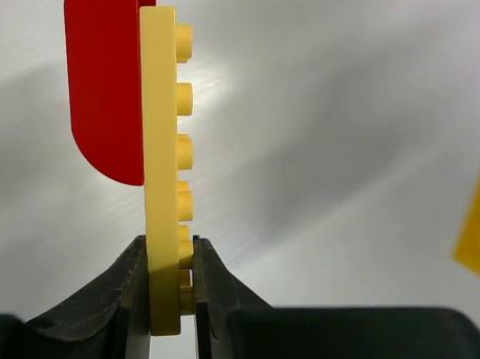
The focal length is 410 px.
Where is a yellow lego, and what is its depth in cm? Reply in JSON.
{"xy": [165, 38], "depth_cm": 10.7}
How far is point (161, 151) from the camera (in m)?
0.113
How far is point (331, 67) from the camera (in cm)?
28.8
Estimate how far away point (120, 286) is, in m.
0.095
